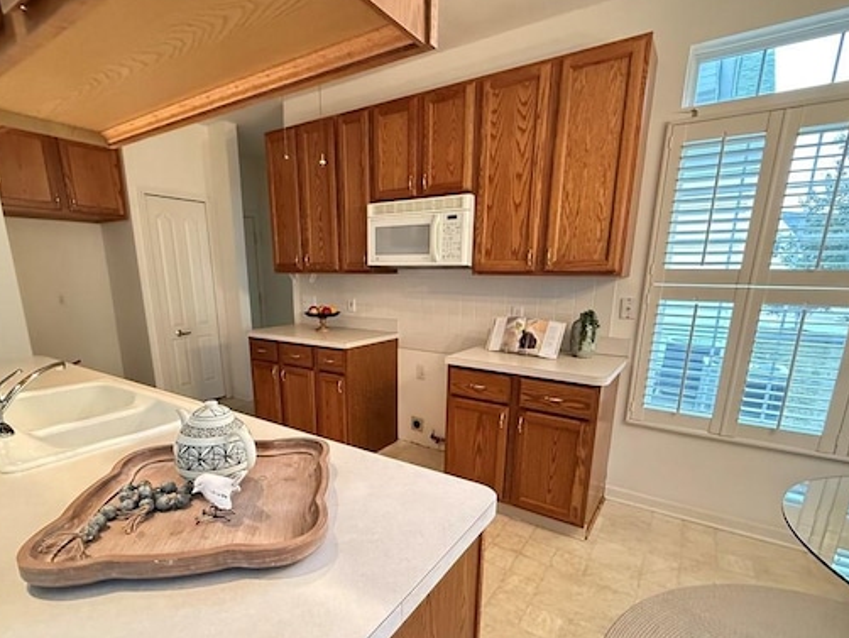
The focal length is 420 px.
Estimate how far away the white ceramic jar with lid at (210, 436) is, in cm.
78.5
